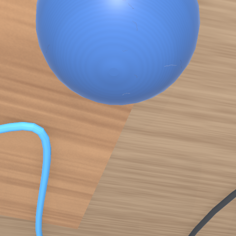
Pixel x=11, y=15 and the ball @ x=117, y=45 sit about 5.4 centimeters from each other.
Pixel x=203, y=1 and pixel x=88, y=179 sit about 9.8 centimeters from each other.
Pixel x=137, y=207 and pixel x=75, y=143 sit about 5.6 centimeters from each other.
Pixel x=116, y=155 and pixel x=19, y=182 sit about 5.2 centimeters from each other.
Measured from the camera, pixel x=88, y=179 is 16.1 centimeters away.
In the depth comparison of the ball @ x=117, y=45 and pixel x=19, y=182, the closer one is the ball @ x=117, y=45.
